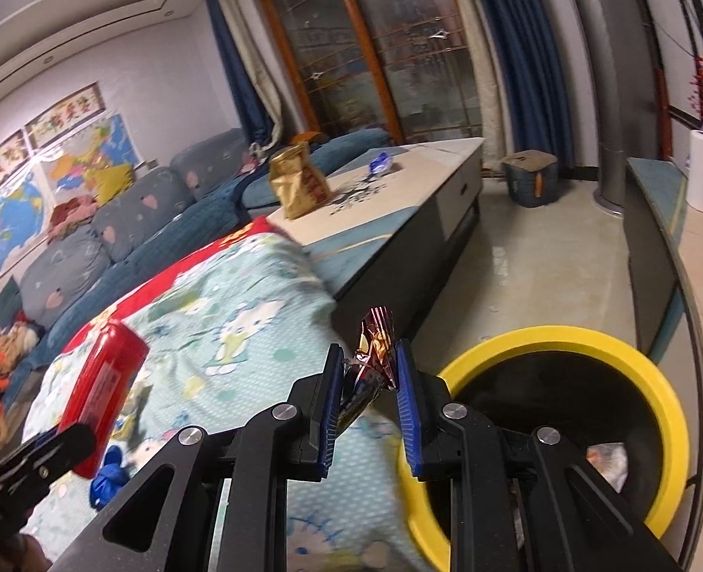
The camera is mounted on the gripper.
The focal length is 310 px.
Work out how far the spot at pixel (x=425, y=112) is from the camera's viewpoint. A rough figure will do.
2.1 m
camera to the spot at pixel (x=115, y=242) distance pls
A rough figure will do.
2.0 m
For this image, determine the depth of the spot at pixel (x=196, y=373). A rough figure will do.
0.3 m
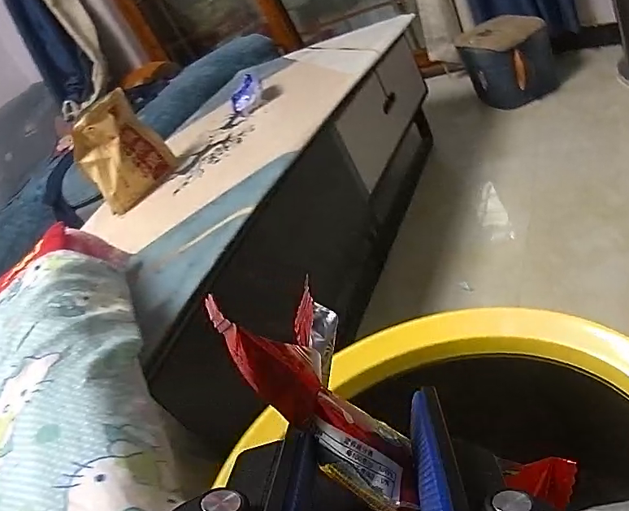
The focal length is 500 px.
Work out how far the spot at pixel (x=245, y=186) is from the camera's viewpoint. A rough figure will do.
0.9 m
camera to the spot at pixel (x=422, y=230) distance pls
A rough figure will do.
1.2 m
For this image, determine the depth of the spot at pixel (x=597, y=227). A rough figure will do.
1.0 m
